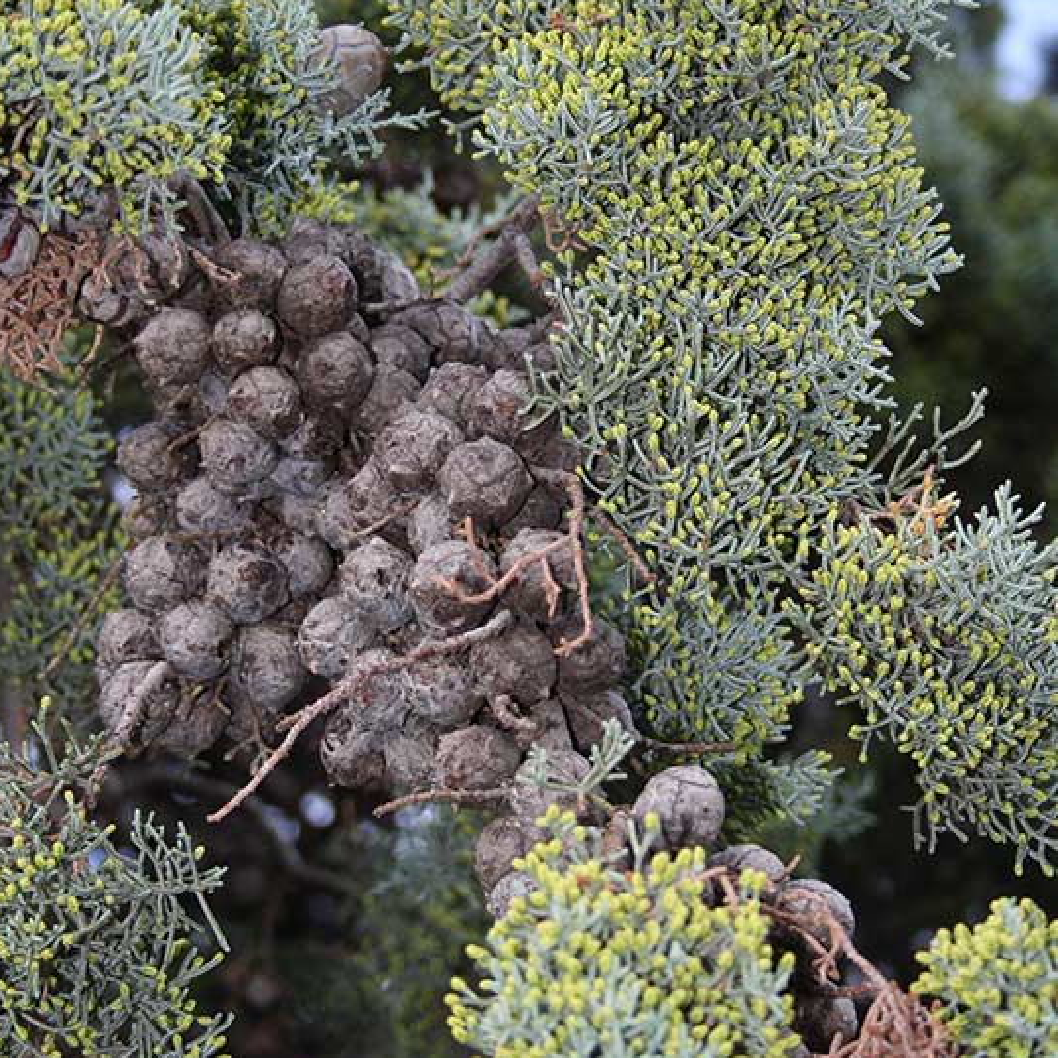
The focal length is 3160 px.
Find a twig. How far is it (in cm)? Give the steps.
Location: (347, 690)
Opposite edges: (205, 816), (501, 611)
Span in pixels = √((501 − 205)² + (816 − 611)²) = 360 px
Physical span ≈ 11.0 cm
Distance = focal length × physical span / span in pixels = 3160 × 11.0 / 360 = 96.6 cm
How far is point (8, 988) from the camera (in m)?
0.975
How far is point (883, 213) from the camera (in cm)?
101.2
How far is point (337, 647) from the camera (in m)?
0.984
